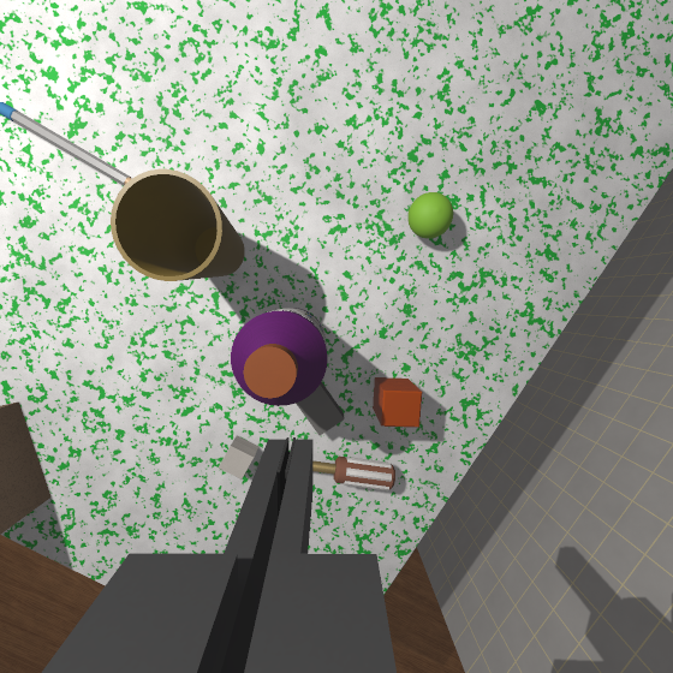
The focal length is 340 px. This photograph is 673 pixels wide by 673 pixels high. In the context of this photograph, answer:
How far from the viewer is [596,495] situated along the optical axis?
50.6cm

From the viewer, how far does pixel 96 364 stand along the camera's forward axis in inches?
12.80

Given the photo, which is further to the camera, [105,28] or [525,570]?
[525,570]

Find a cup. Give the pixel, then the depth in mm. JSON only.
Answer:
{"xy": [173, 228], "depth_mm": 271}

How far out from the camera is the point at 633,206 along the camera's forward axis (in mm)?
332

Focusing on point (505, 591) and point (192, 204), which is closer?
point (192, 204)

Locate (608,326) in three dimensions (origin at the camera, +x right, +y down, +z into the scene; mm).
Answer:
(534, -20, 658)

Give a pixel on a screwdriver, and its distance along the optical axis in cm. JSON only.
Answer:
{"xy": [359, 472], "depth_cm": 32.2}

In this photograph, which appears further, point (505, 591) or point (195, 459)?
point (505, 591)

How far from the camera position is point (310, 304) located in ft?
1.076

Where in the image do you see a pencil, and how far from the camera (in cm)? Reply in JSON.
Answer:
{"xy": [64, 144], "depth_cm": 29.3}

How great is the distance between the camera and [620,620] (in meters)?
0.403

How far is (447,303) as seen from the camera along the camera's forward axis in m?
0.334

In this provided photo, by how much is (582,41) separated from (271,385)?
421 mm

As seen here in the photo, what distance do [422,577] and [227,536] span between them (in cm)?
115.0

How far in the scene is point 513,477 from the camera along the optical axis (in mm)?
663

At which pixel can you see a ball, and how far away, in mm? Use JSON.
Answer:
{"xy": [430, 215], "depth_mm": 286}

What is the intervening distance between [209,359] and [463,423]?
0.266 metres

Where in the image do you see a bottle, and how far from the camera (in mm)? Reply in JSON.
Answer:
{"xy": [275, 361], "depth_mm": 191}

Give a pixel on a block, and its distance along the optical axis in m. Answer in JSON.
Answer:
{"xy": [397, 401], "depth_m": 0.290}

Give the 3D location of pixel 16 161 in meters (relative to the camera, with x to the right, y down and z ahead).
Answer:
(-0.289, -0.158, 0.302)

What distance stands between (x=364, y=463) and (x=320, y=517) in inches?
3.27

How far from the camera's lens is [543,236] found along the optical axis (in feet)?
1.086
